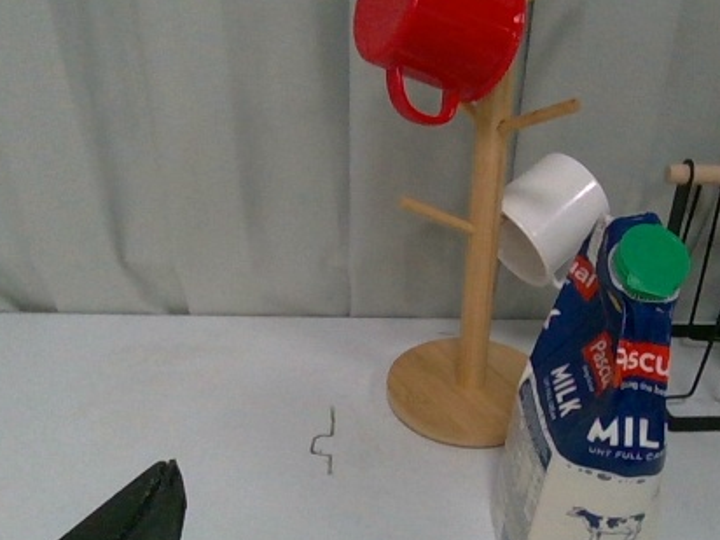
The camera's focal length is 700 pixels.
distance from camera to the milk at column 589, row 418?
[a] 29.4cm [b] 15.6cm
[a] 29.4cm
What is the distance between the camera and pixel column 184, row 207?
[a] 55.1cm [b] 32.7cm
[a] 55.1cm
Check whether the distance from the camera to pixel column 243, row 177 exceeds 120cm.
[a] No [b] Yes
[a] No
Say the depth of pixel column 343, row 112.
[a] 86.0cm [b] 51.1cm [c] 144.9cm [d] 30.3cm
[b] 51.1cm
